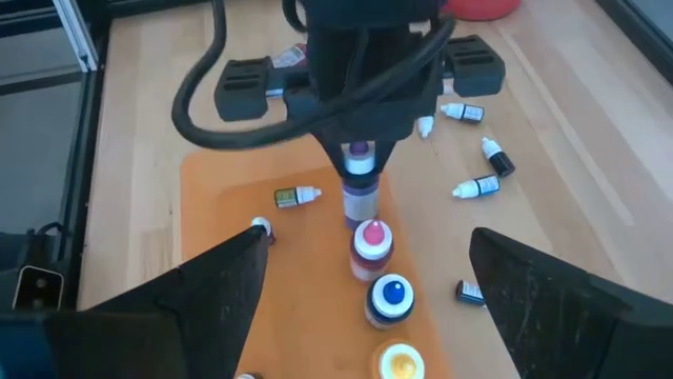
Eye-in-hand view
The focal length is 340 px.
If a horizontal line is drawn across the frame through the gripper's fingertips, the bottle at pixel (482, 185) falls above it.
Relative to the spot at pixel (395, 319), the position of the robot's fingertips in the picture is higher.
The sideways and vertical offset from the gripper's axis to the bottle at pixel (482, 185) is 13.9 centimeters right and 6.5 centimeters down.
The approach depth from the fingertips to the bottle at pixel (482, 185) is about 23.6 centimeters.
